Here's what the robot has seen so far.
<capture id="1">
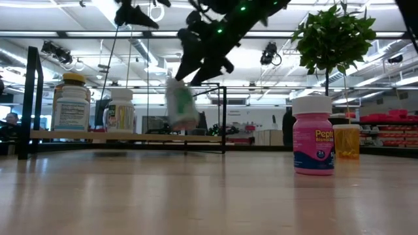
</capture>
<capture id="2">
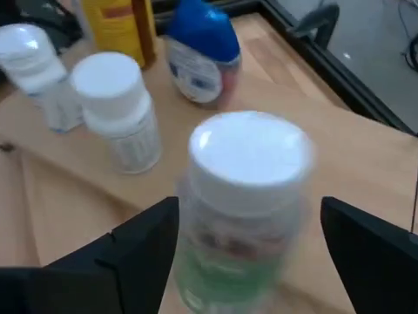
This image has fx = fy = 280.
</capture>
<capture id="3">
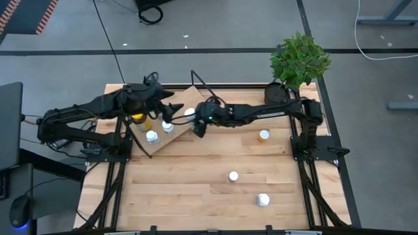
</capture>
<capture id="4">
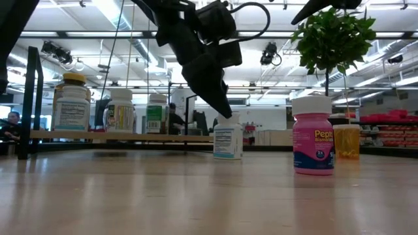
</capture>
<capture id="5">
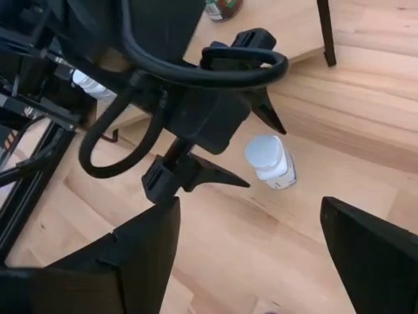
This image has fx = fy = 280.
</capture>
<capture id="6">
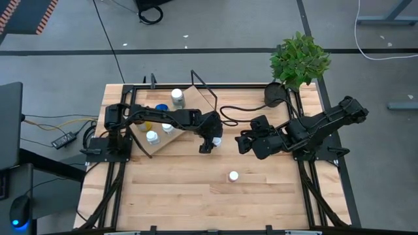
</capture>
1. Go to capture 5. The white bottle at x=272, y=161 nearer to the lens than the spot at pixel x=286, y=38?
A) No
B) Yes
B
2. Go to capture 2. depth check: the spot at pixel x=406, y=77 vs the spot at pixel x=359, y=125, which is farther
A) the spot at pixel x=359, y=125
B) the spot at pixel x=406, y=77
B
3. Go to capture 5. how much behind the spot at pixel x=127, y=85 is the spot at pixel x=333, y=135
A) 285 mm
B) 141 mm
B
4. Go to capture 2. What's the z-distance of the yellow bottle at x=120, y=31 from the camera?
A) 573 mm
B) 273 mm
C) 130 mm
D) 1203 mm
B
